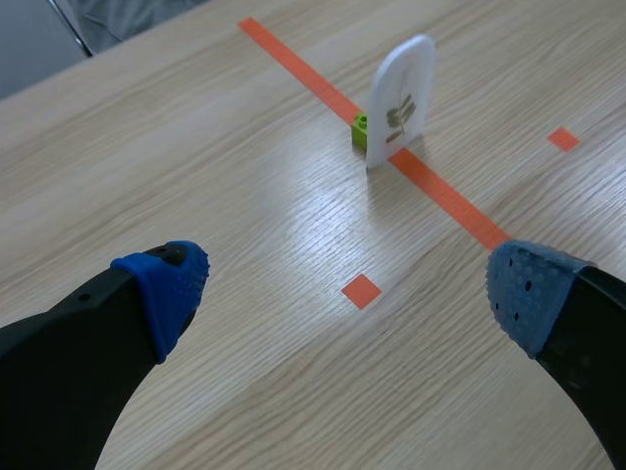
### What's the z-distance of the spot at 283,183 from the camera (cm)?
32.4 centimetres

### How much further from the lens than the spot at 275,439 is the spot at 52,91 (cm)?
17.1 centimetres

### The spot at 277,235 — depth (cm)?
30.2 centimetres

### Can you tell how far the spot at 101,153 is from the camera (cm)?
36.0 centimetres

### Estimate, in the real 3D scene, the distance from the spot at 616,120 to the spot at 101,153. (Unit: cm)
45.1 centimetres

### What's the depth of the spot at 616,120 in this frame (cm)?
32.3 centimetres

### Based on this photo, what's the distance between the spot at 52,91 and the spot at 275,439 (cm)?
40.7 centimetres

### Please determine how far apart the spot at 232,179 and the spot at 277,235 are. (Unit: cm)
6.9 centimetres

